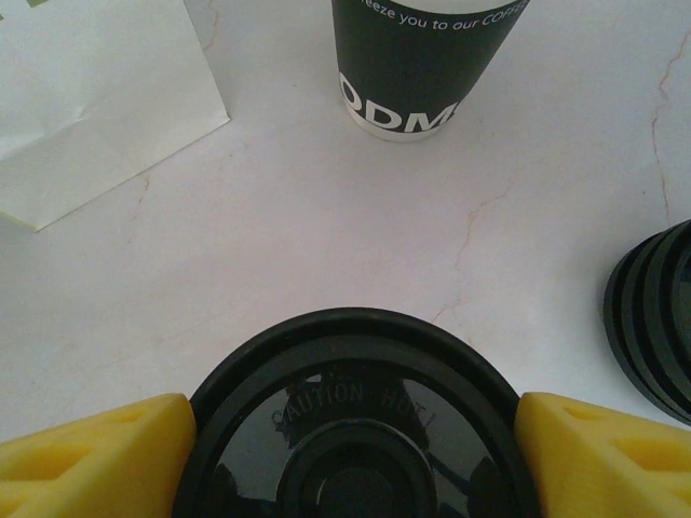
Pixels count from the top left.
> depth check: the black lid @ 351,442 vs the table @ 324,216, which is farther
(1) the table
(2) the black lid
1
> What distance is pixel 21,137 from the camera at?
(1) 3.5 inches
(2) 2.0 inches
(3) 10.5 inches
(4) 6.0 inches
4
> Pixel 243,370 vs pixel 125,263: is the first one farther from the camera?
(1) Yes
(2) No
2
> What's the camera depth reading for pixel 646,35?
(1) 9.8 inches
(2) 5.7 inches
1
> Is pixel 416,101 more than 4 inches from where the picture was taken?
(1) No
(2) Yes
2
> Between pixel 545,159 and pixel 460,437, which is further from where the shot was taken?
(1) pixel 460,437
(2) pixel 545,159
2
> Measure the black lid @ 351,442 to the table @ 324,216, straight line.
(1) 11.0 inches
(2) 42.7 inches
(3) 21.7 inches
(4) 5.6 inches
4
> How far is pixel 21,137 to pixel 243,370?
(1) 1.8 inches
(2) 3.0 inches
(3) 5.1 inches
3
